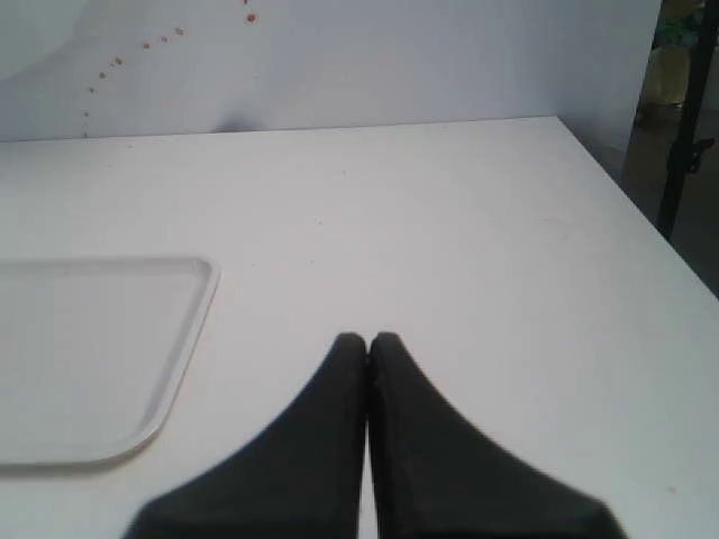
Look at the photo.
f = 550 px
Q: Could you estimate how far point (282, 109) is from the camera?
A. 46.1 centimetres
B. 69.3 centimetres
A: B
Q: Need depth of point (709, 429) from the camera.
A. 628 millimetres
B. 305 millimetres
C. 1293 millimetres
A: B
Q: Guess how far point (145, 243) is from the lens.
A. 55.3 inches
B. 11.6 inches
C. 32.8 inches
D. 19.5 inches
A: D
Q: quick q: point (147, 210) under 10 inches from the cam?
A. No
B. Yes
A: A
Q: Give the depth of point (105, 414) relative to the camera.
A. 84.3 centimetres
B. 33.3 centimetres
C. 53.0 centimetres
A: B
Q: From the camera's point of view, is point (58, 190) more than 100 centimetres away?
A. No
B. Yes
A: A
